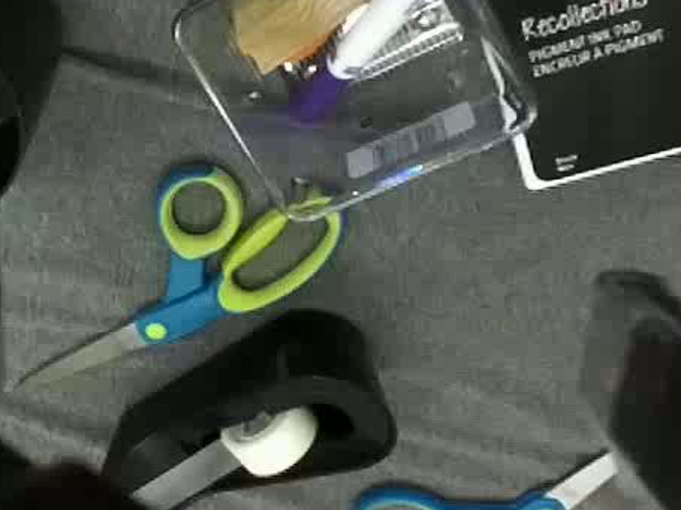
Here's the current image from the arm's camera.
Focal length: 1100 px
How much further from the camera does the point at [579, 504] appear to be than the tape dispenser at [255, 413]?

Approx. 11.1 cm

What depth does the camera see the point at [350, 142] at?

Approx. 46.9 cm

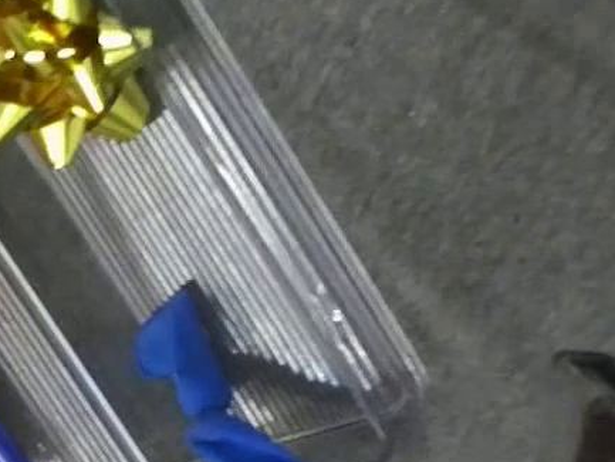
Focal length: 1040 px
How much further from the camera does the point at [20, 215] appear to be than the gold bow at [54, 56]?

Approx. 4.8 cm

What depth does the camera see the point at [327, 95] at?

Approx. 29.8 cm

